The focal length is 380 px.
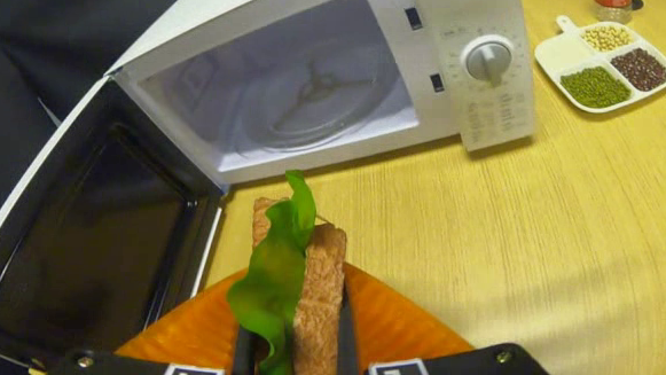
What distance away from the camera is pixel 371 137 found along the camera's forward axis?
387mm

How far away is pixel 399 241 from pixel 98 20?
760 millimetres

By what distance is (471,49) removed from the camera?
26.2 centimetres

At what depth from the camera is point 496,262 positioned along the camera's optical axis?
28.6 cm

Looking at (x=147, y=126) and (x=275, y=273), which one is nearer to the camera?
(x=275, y=273)

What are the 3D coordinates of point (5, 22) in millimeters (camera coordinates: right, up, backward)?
(-807, 413, -539)

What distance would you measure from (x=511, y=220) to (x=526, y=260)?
0.05 meters

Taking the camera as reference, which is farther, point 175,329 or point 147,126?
point 147,126

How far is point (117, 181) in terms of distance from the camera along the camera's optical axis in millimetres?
316

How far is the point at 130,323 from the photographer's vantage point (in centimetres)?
28.2

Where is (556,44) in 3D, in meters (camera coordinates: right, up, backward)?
(0.312, 0.196, -0.395)

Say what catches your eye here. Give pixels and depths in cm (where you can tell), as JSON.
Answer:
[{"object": "sandwich", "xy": [303, 293], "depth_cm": 12.7}, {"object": "microwave", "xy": [354, 40]}]

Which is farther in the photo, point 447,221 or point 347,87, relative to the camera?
point 347,87

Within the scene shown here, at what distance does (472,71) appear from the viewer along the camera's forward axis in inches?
11.00

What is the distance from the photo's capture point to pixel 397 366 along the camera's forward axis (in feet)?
0.26

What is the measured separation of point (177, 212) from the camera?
39.1 cm

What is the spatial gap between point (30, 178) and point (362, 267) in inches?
11.83

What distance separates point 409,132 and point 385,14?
0.15 m
